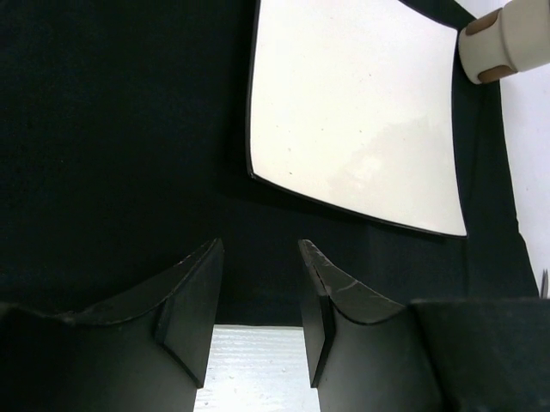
Query: What's the z-distance of the plate seen at [357, 112] from the camera? Use a full sentence.
Result: Measured from the camera, the plate seen at [357, 112] is 25.5 cm away.
Query: What's the z-distance of the surface at [531, 346] from the camera? Use a full sentence.
Result: Measured from the camera, the surface at [531, 346] is 3.1 cm away.
Query: What's the z-distance of the surface at [381, 158] from the camera? Use a full sentence.
Result: Measured from the camera, the surface at [381, 158] is 26.0 cm away.
Query: What's the z-distance of the surface at [360, 345] from the camera? Use a full sentence.
Result: Measured from the camera, the surface at [360, 345] is 4.9 cm away.
Query: What's the z-distance of the surface at [474, 148] from the camera? Use a full sentence.
Result: Measured from the camera, the surface at [474, 148] is 35.3 cm away.
Query: What's the z-distance of the surface at [198, 186] from the camera? Use a full sentence.
Result: Measured from the camera, the surface at [198, 186] is 18.7 cm away.
Query: Can you measure the surface at [360, 345] to the plate seen at [357, 112]? Use a full sentence.
Result: Measured point to point, the surface at [360, 345] and the plate seen at [357, 112] are 23.2 cm apart.
